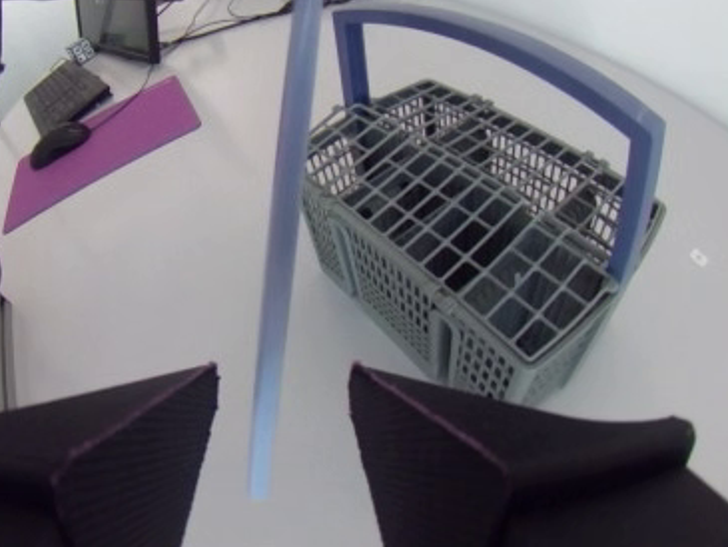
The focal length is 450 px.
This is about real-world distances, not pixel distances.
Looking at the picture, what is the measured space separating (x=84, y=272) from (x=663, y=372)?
56.7 cm

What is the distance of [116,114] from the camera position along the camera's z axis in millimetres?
675

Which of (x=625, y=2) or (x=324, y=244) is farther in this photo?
(x=625, y=2)

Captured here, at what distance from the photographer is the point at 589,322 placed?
0.200 meters

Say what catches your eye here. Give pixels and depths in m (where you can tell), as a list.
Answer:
- basket (467,222)
- blue handle (641,168): 0.157 m

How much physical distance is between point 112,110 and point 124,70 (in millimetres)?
219

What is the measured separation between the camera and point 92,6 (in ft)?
2.972

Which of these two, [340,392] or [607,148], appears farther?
[607,148]

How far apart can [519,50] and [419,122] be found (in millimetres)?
143

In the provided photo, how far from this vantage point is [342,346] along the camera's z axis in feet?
1.129

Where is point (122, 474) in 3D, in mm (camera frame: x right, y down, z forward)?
(-41, 36, 66)

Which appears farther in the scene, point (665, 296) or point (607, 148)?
point (607, 148)

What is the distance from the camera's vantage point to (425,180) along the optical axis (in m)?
0.275

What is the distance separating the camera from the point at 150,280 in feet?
1.362

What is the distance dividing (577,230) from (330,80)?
1.596 ft

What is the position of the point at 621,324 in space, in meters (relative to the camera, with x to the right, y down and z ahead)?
(0.206, 0.041, 0.318)

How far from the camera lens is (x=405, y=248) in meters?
0.250

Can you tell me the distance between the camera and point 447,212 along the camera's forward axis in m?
0.255
